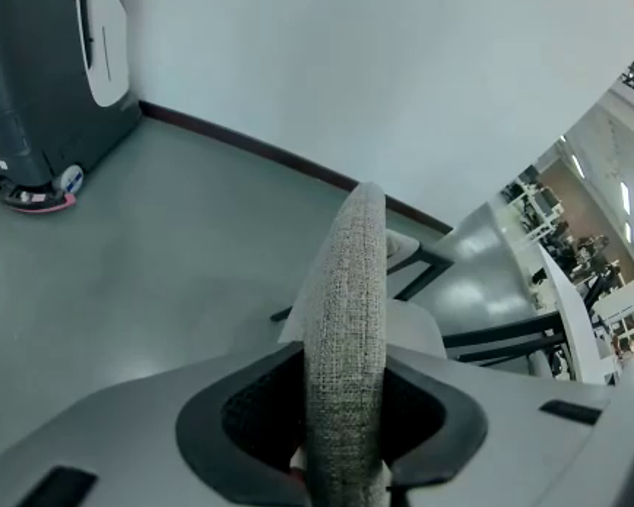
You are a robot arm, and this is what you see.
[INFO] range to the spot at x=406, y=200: 63.2 in
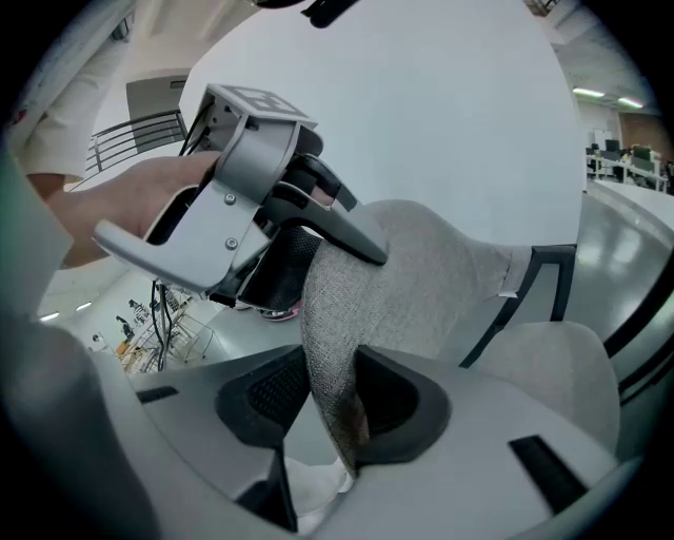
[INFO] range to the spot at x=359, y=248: 4.8 in
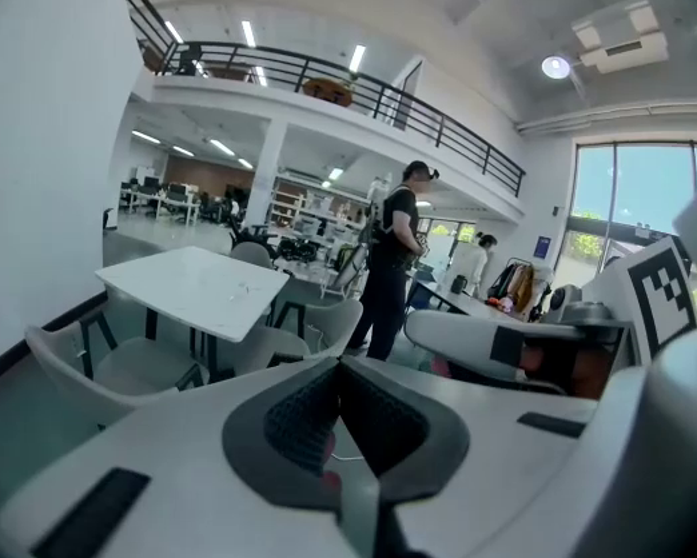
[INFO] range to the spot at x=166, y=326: 51.1 in
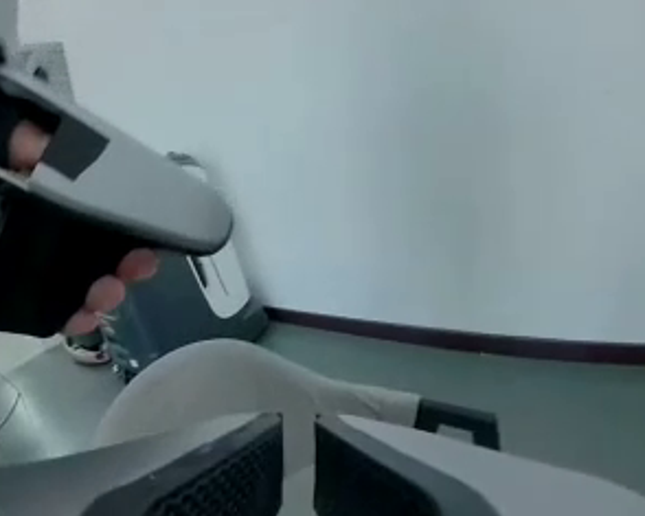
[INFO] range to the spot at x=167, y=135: 66.6 in
